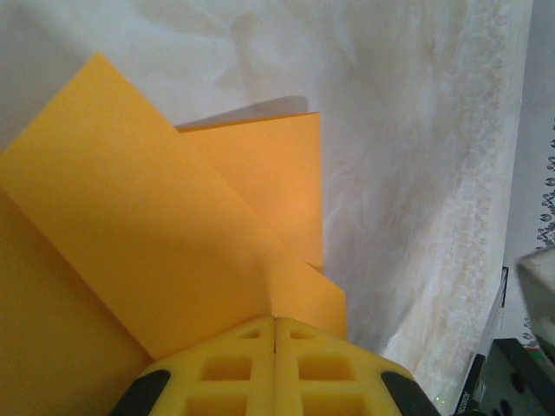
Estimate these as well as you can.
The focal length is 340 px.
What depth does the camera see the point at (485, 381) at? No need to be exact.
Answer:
14 centimetres, roughly.
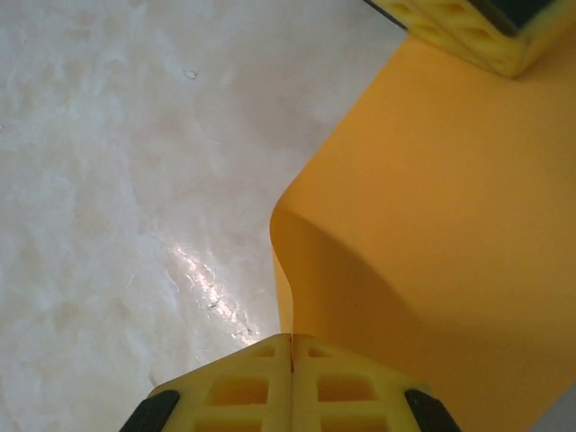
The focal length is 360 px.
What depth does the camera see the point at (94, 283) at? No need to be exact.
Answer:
15 centimetres, roughly.
